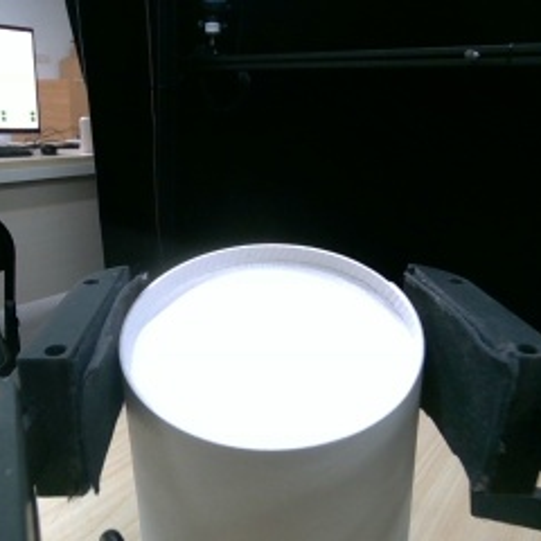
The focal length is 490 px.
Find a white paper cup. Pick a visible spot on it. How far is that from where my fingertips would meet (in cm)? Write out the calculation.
Where the fingertips would meet: at (263, 303), depth: about 11.4 cm
White paper cup: at (273, 395), depth: about 7.9 cm
Ahead = object depth - fingertip depth = 7.9 - 11.4 = -3.5 cm
Right of the fingertips: about -0.1 cm
Down from the fingertips: about 1.3 cm
Straight-line distance = sqrt(ahead^2 + right^2 + down^2) = sqrt((-3.5)^2 + (-0.1)^2 + 1.3^2) = 3.7 cm
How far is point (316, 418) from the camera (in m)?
0.075
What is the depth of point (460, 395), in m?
0.083
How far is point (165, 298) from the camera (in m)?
0.100
